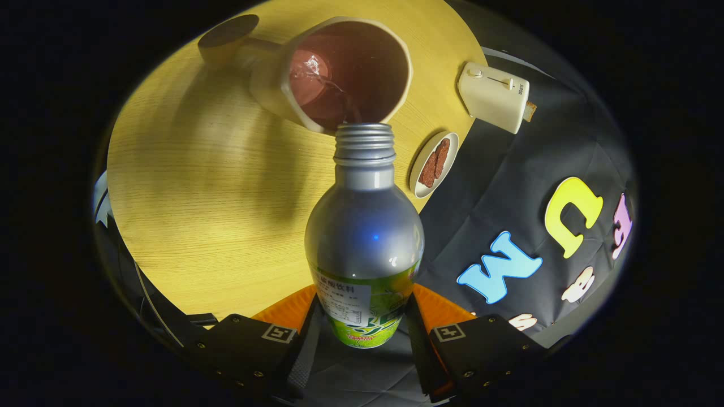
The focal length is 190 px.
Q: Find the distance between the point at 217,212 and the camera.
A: 18.0 cm
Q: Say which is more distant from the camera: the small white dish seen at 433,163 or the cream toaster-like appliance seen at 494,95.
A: the small white dish
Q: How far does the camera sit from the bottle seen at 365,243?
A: 7.5 cm
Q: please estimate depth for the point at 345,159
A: 7.7 cm
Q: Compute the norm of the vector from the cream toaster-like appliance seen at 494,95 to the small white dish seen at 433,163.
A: 25.5 cm
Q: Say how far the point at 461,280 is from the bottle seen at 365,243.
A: 78.6 cm
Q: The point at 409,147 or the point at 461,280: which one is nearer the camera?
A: the point at 409,147
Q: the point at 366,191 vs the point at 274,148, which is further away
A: the point at 274,148
